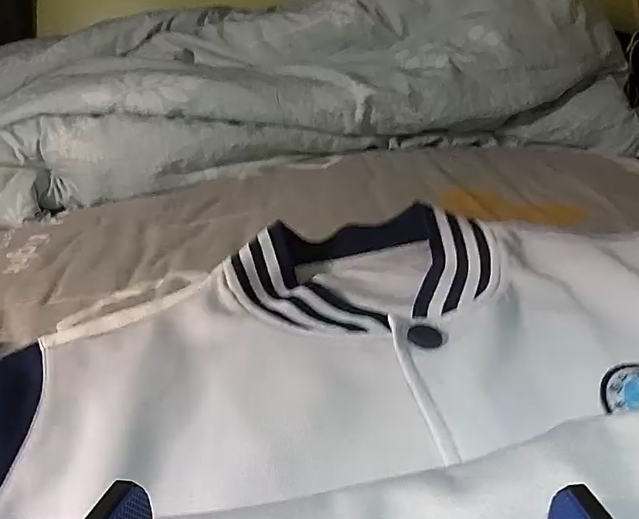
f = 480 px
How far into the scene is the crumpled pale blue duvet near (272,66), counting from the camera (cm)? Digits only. 62.6
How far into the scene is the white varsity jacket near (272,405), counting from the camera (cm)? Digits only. 19.5
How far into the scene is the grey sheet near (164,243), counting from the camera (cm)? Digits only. 43.3
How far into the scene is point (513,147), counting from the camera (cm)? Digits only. 62.2
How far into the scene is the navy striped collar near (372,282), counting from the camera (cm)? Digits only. 29.5
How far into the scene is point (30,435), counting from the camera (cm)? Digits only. 19.1
